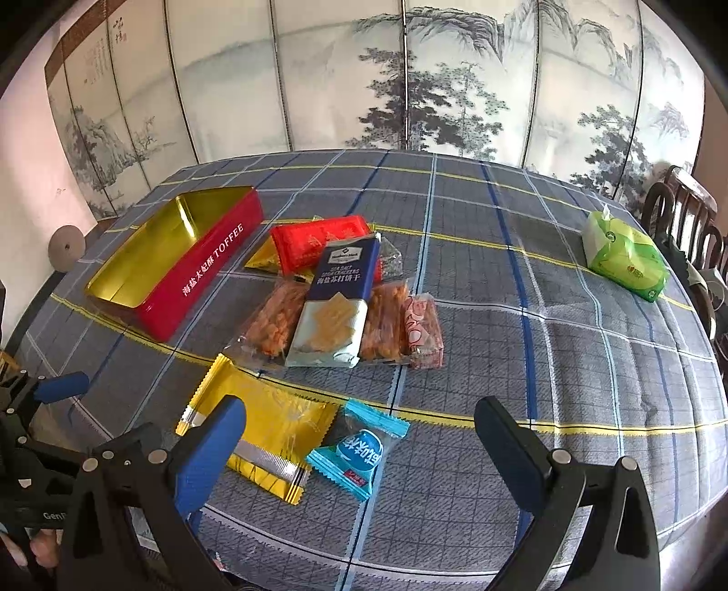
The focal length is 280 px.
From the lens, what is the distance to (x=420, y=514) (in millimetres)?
136

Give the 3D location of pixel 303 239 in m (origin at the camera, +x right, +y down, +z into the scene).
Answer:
(-0.056, -0.076, 0.273)

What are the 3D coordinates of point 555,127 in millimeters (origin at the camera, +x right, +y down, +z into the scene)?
(768, -728, 700)

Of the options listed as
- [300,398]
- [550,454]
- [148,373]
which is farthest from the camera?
[148,373]

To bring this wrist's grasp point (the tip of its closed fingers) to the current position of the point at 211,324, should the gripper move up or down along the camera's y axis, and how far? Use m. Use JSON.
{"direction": "up", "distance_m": 0.027}

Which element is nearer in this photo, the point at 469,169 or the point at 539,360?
the point at 539,360

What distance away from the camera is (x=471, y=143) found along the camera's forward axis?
0.86 m

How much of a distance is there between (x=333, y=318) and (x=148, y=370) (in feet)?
0.63

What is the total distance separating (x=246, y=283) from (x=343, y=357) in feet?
0.52

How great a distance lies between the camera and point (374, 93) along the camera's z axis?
775 millimetres

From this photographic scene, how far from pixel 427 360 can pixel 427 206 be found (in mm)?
258

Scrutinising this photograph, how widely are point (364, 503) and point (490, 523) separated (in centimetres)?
8.4

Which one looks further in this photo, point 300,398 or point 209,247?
point 209,247

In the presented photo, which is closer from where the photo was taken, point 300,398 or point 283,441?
point 283,441

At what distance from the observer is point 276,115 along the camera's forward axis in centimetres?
90.7

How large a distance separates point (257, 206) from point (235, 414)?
0.33m

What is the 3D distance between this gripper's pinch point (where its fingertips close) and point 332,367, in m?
0.07

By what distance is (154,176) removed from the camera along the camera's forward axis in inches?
44.94

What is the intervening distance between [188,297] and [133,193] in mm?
1779

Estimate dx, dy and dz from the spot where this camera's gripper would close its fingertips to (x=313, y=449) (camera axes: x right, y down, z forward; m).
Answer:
(-0.028, 0.043, 0.021)

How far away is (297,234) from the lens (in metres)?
0.27

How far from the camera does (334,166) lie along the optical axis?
49.3cm

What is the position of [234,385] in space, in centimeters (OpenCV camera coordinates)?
(-8.7, 4.9, 17.8)

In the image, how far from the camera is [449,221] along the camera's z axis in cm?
33.8

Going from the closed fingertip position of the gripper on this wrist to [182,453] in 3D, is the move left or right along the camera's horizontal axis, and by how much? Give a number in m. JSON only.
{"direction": "left", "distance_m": 0.052}

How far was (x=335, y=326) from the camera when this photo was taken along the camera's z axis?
196mm

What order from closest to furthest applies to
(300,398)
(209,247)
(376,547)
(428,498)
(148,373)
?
(376,547) → (428,498) → (300,398) → (148,373) → (209,247)
